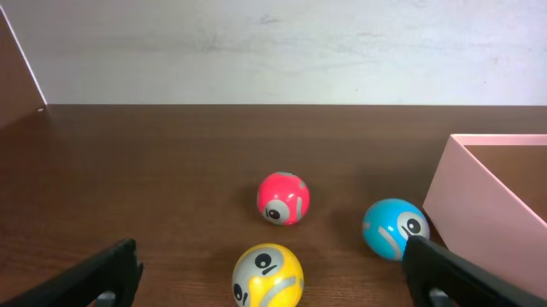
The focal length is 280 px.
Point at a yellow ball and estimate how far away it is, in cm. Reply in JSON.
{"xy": [268, 274], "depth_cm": 20.3}
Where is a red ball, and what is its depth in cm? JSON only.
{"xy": [284, 193], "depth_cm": 29.1}
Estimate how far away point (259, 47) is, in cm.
55.7
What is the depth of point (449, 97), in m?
0.595
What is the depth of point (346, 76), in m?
0.581
